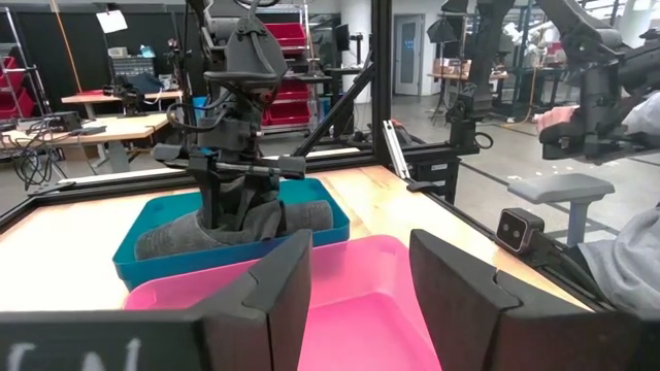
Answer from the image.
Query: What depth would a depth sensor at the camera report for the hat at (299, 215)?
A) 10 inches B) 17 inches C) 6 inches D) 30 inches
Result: B
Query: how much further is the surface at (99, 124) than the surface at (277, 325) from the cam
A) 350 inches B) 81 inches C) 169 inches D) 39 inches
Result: B
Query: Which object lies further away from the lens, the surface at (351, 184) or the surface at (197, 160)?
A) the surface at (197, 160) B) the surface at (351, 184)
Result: B
